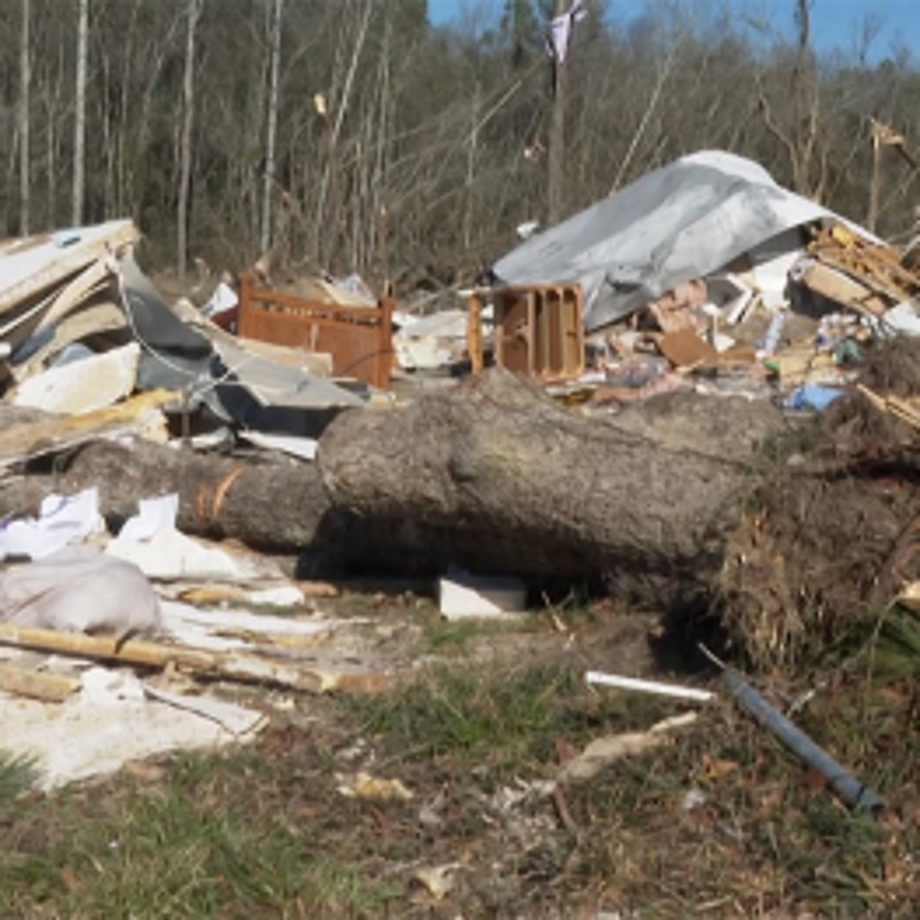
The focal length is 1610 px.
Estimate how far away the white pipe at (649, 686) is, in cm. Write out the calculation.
Edge pixels: (584, 676), (715, 698)
Physical size ≈ 40.7 cm
Apparent size = √((715 − 584)² + (698 − 676)²) = 133 px
Depth = focal length × physical size / apparent size = 1610 × 40.7 / 133 = 492.7 cm
